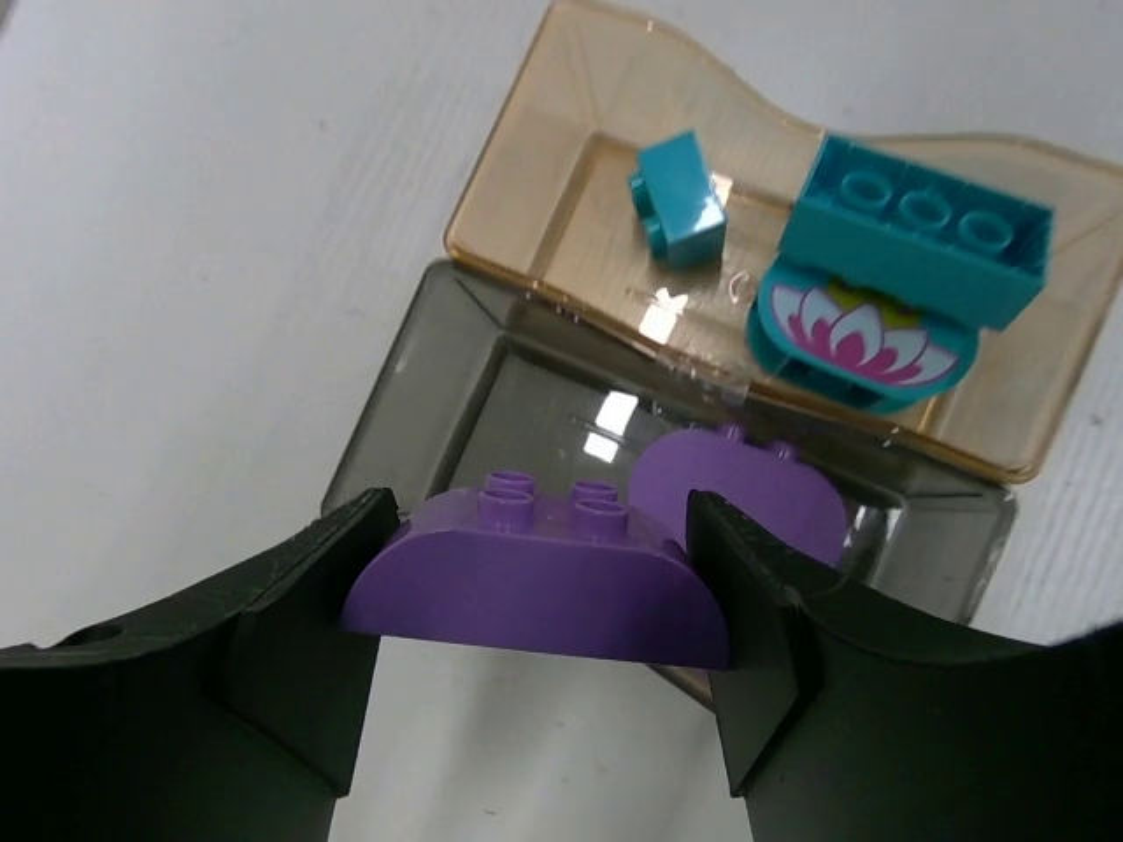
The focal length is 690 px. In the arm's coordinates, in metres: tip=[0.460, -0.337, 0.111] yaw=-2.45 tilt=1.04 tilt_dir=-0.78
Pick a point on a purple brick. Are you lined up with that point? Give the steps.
Purple brick: at (500, 565)
Going straight down, the gripper lands at: (539, 505)
Offset right in the image ~ 0.005 m, after correcting for the viewing angle (in raw pixels, the point is left of the landing spot)
Offset up in the image ~ -0.012 m
Image right, in the arm's axes = (cos(yaw), sin(yaw)) = (cos(-2.45), sin(-2.45)) = (-0.770, -0.638)
Image up, in the arm's axes = (-sin(yaw), cos(yaw)) = (0.638, -0.770)
Move = offset right * image right + offset up * image up = 0.005 * (-0.770, -0.638) + (-0.012) * (0.638, -0.770) = (-0.012, 0.006) m
Goal = tip + move = (0.460, -0.337) + (-0.012, 0.006) = (0.448, -0.331) m
Distance to move = sqrt((-0.012)**2 + 0.006**2) = 0.013 m
Lined up (within 0.02 m)? 0.013 < 0.02, so yes
